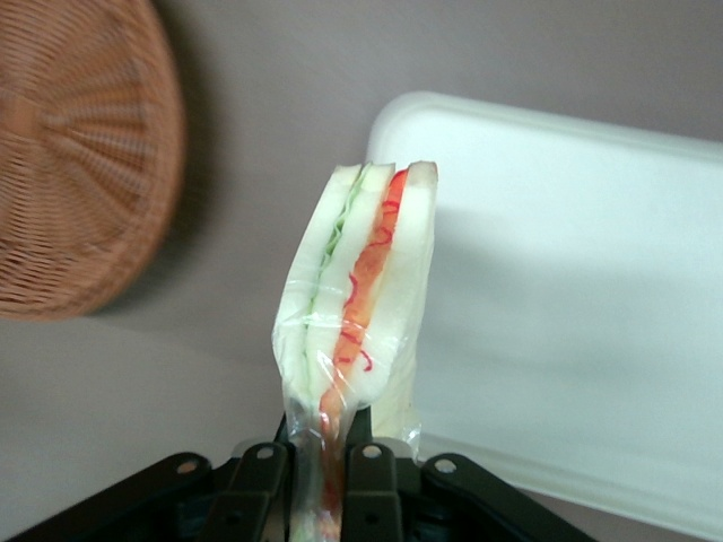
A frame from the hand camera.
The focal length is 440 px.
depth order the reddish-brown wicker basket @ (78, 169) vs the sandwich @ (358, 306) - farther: reddish-brown wicker basket
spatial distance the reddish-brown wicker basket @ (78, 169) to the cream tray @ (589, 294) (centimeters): 39
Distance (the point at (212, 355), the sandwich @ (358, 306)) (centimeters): 26
